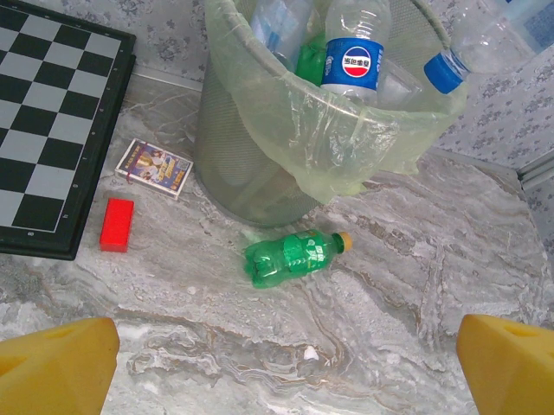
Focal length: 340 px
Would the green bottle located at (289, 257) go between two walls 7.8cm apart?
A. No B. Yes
B
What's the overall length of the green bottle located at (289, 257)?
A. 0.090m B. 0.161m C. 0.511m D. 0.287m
B
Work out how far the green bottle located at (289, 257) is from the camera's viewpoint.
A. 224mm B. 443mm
B
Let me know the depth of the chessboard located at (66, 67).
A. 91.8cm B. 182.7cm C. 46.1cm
C
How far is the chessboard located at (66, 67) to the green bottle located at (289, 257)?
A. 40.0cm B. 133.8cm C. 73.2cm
A
